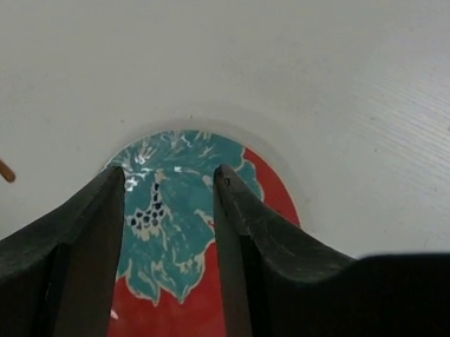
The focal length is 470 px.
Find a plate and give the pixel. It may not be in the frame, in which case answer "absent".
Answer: (171, 299)
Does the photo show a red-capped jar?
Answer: nope
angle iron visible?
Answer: nope
